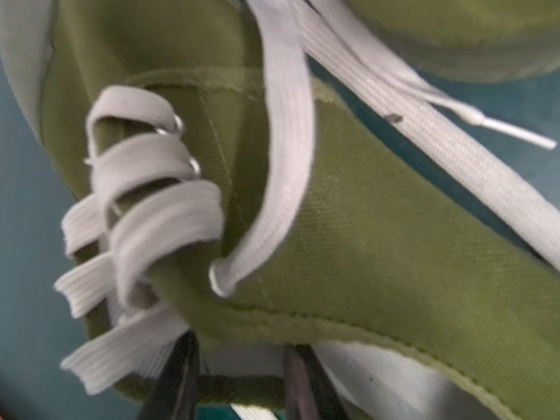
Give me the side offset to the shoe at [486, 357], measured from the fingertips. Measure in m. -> right by 0.064
